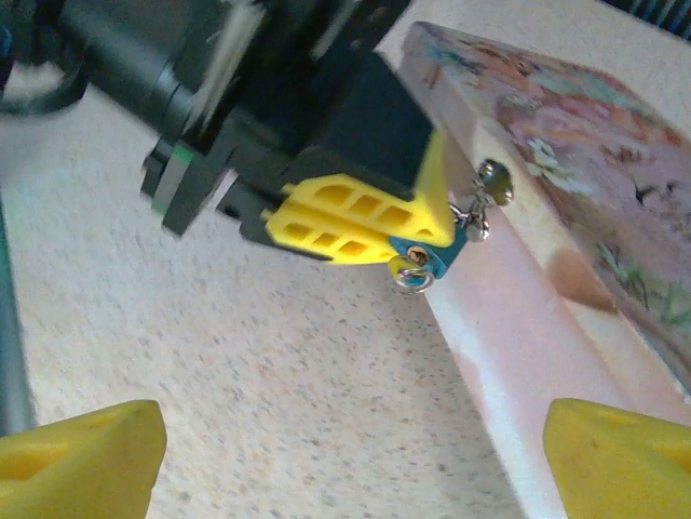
Question: Camera distance of the key at [410, 277]?
a) 3.0 inches
b) 1.5 inches
c) 6.1 inches
Answer: c

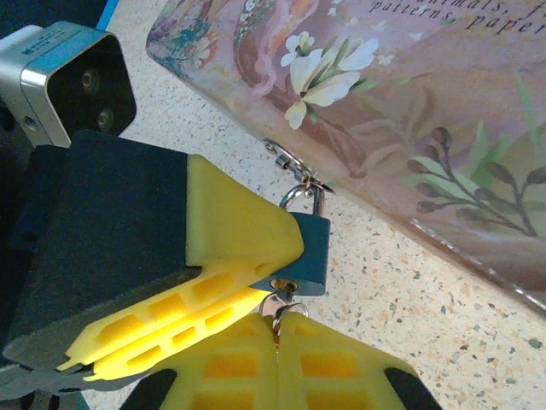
Question: Camera distance of the point at [476, 356]?
a) 5.0 inches
b) 2.8 inches
Answer: a

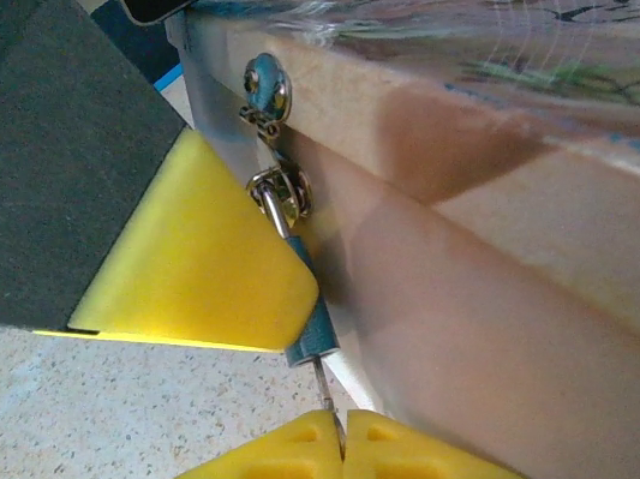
Question: Camera distance of the point at [90, 436]?
a) 5.1 inches
b) 10.4 inches
c) 3.6 inches
d) 7.3 inches
Answer: b

